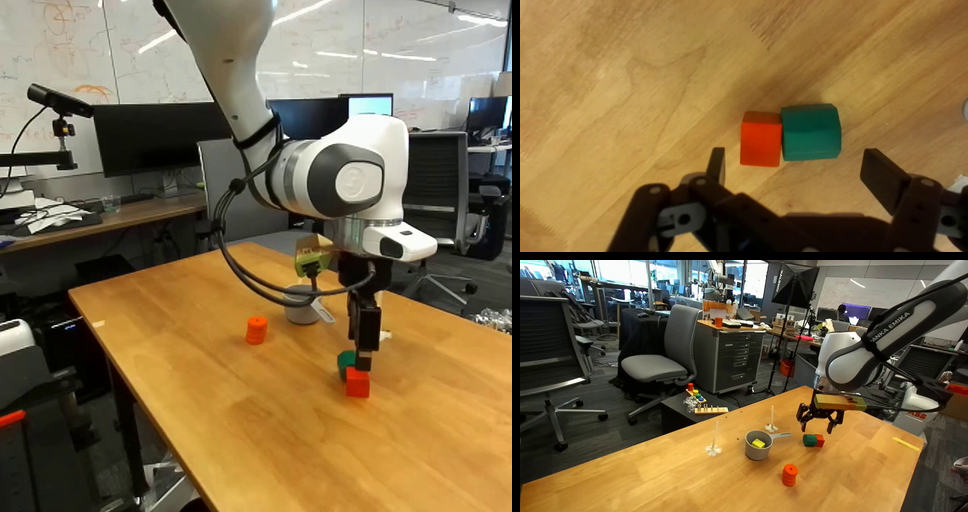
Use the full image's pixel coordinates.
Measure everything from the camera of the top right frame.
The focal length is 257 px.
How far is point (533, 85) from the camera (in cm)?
21.0
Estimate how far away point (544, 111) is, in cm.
21.7
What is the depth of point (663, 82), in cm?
20.3
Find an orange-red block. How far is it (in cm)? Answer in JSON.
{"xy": [760, 144], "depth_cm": 17.6}
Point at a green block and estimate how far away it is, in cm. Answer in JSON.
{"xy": [811, 135], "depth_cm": 16.9}
